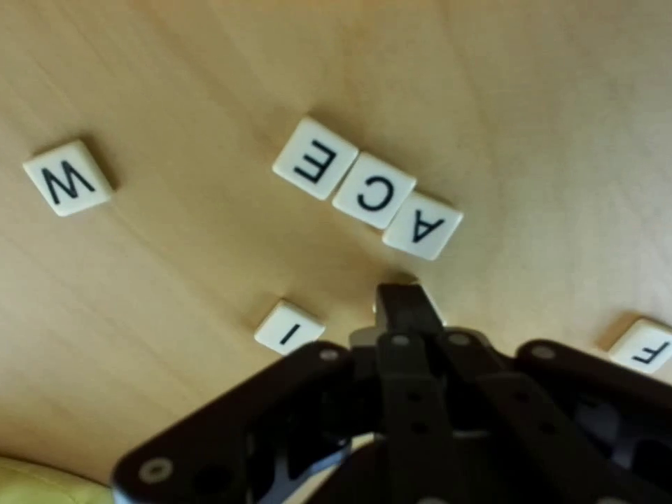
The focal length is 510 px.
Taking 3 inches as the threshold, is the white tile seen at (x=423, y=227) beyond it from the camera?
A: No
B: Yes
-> B: Yes
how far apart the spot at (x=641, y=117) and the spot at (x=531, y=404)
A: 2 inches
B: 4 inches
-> B: 4 inches
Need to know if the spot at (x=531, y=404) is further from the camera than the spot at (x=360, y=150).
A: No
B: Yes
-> A: No
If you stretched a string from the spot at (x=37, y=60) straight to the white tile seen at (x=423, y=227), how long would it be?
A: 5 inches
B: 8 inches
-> A: 5 inches
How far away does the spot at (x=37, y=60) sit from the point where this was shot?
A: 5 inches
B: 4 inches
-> A: 5 inches
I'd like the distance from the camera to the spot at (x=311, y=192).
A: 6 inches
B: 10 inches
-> A: 6 inches
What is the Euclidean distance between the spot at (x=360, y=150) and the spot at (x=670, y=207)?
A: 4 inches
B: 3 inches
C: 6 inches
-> A: 4 inches
